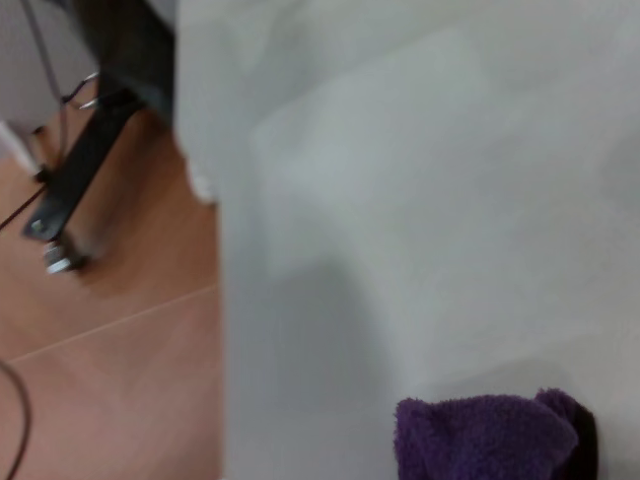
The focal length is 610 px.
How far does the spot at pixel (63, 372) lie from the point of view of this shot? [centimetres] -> around 53.3 centimetres
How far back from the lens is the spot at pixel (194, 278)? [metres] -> around 0.546 metres
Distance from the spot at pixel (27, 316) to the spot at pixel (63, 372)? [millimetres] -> around 88 millimetres
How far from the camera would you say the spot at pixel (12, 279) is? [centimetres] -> around 62.0 centimetres
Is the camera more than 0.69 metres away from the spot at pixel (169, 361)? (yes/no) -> no
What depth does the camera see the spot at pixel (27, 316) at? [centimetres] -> around 58.7 centimetres
